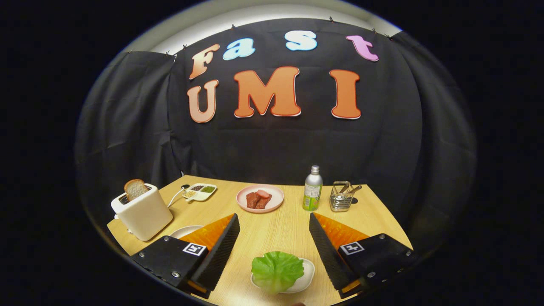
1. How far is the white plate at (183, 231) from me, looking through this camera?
31.4 centimetres.
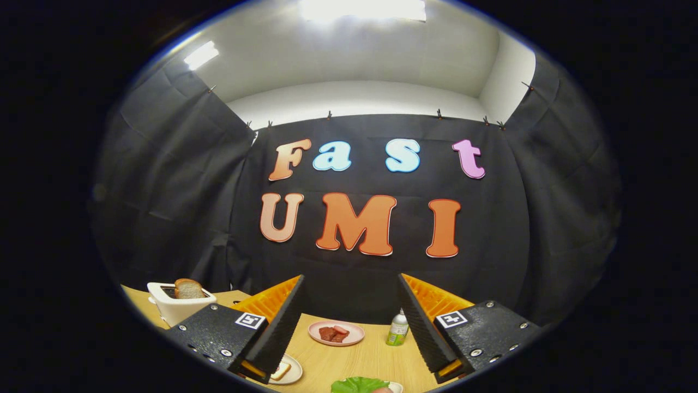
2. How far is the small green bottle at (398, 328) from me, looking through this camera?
39.6 centimetres.
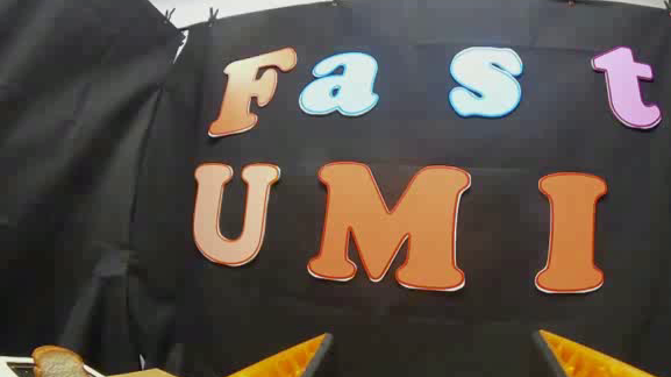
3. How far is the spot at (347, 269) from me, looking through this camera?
88.8 centimetres.
